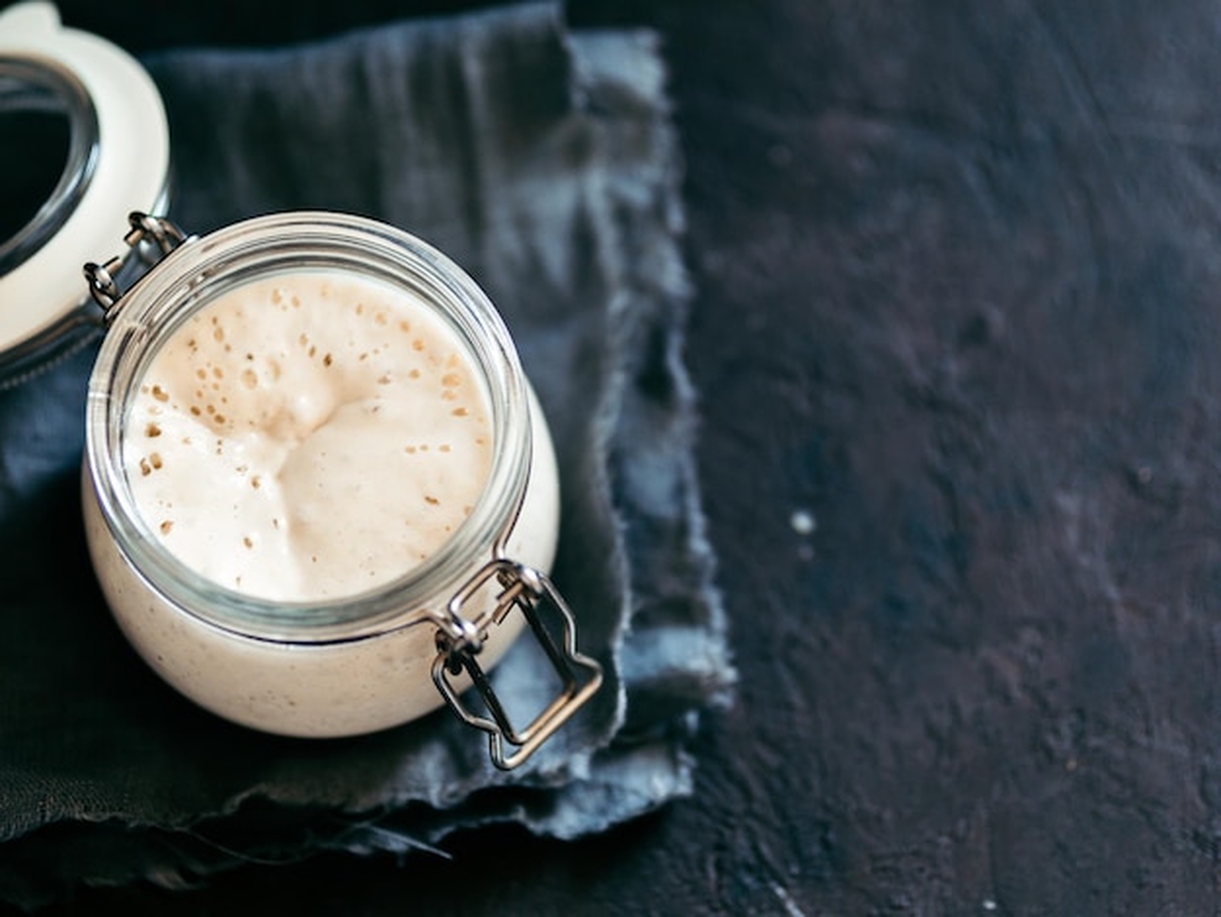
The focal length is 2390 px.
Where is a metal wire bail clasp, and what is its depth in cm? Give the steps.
Pixel: (471, 644)
Edge pixels: (498, 558), (527, 757)
Span in the image = sqrt((527 - 498)^2 + (757 - 558)^2) = 201 px
True span ≈ 4.5 cm
Depth = focal length * true span / span in the image = 2390 * 4.5 / 201 = 53.5 cm
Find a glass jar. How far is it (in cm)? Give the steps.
Pixel: (373, 623)
Edge pixels: (143, 217), (506, 767)
Span in the image = sqrt((506 - 143)^2 + (767 - 217)^2) = 659 px
True span ≈ 14.9 cm
Depth = focal length * true span / span in the image = 2390 * 14.9 / 659 = 54.0 cm
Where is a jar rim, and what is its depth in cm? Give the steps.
Pixel: (266, 258)
Edge pixels: (176, 250), (453, 590)
Span in the image = sqrt((453 - 176)^2 + (590 - 250)^2) = 439 px
True span ≈ 9.8 cm
Depth = focal length * true span / span in the image = 2390 * 9.8 / 439 = 53.4 cm
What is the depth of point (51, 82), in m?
0.591
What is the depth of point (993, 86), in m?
0.683
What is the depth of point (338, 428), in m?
0.547
